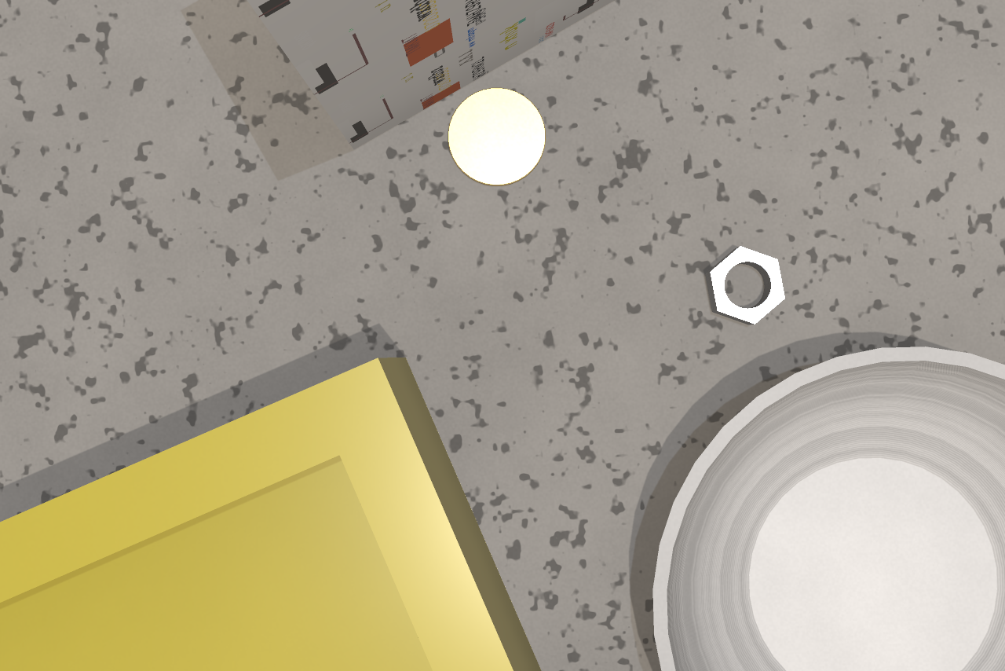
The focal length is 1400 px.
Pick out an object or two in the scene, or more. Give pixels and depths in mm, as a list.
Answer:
- coin (496,137): 333 mm

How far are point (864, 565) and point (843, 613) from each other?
12mm

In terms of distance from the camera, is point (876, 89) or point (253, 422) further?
point (876, 89)

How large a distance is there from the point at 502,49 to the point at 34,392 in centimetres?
13.7

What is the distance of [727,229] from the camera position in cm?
33.5

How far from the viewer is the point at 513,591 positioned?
0.33m

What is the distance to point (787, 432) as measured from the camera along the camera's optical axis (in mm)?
320

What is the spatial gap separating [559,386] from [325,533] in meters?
0.07

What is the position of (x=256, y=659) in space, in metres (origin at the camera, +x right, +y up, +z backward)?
(-0.058, -0.076, -0.330)

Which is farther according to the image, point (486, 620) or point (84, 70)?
point (84, 70)

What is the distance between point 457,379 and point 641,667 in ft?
0.27

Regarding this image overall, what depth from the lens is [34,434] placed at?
13.15 inches

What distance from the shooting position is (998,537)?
12.94 inches

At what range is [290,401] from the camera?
25.9 cm

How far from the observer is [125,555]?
1.085ft

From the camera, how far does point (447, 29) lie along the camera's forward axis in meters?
0.27

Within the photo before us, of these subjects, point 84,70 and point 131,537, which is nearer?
point 131,537

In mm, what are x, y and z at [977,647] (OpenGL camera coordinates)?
(112, -73, -329)
